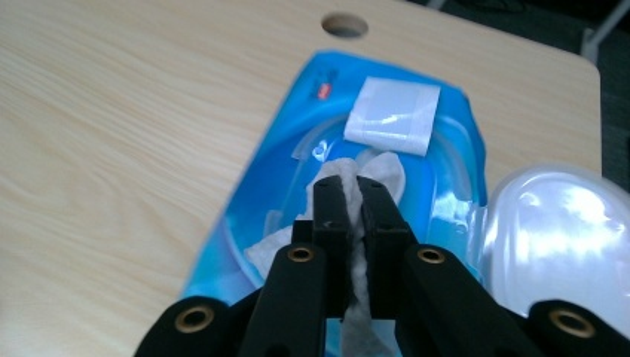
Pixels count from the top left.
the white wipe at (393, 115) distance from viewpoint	15.6 centimetres
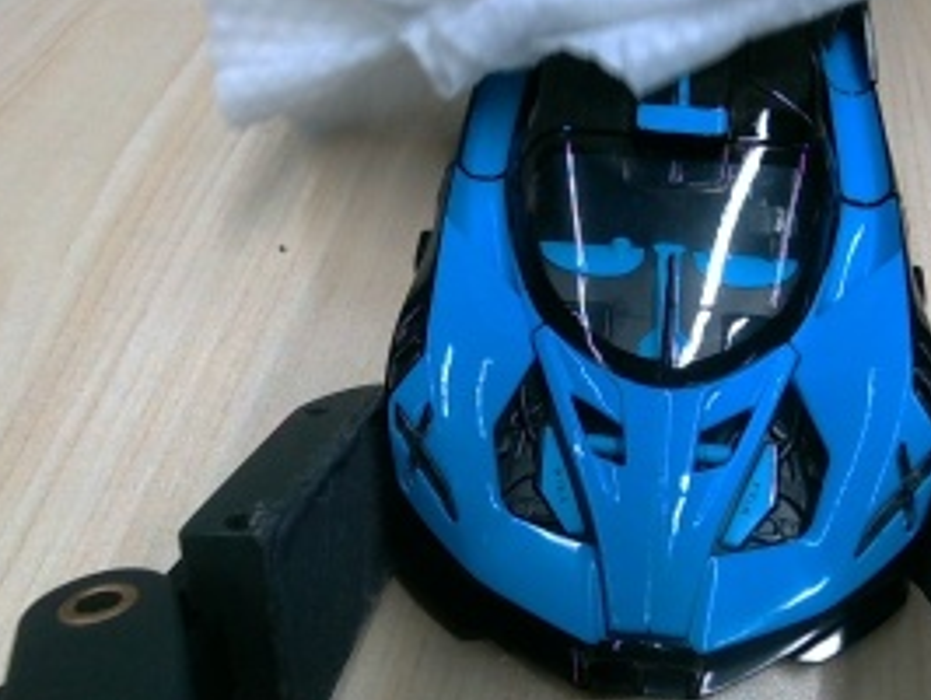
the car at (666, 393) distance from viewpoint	8.1 centimetres
